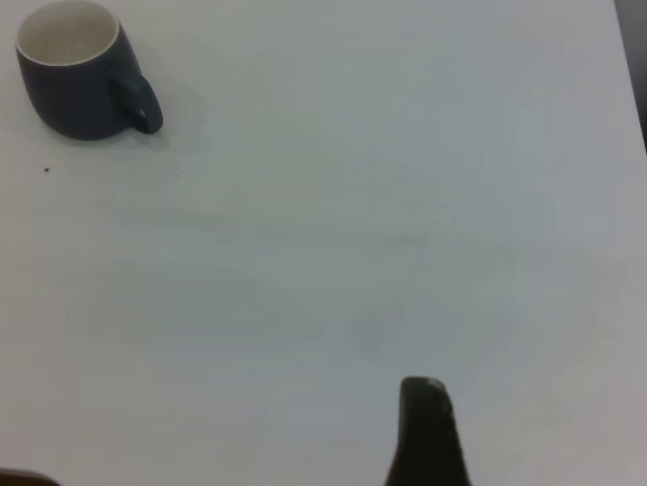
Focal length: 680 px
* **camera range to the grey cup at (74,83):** 529 mm.
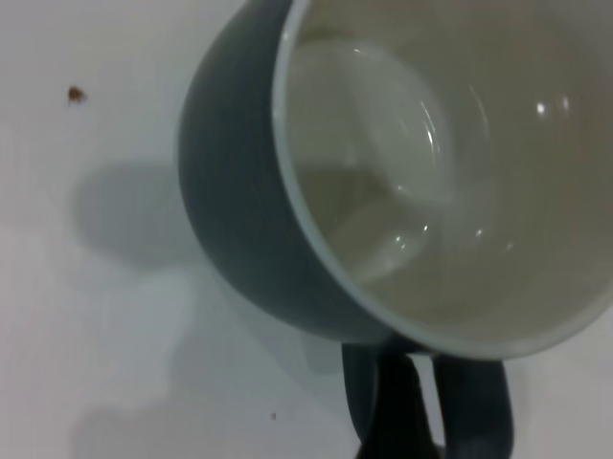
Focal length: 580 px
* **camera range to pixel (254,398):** 188 mm.
